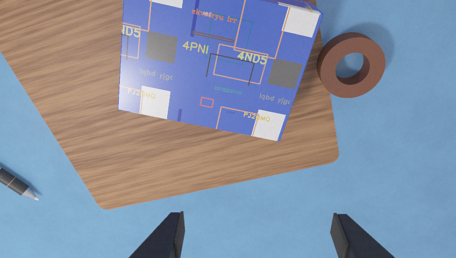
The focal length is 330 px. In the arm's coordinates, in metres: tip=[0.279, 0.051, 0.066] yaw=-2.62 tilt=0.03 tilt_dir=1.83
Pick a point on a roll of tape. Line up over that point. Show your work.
Roll of tape: at (362, 77)
Where the gripper would land: (248, 83)
Error right in the picture ~ 0.112 m
Error up in the picture ~ -0.009 m
Picture right, in the arm's axes = (cos(yaw), sin(yaw)) = (cos(-2.62), sin(-2.62)) = (-0.867, -0.498)
Picture up, in the arm's axes = (-sin(yaw), cos(yaw)) = (0.498, -0.867)
Move = error right * picture right + error up * picture up = 0.112 * (-0.867, -0.498) + (-0.009) * (0.498, -0.867) = (-0.102, -0.048) m
Goal = tip + move = (0.279, 0.051) + (-0.102, -0.048) = (0.177, 0.003) m
Distance to move = sqrt((-0.102)**2 + (-0.048)**2) = 0.113 m
Lined up before moving (within 0.02 m)? 0.113 >= 0.02, so no
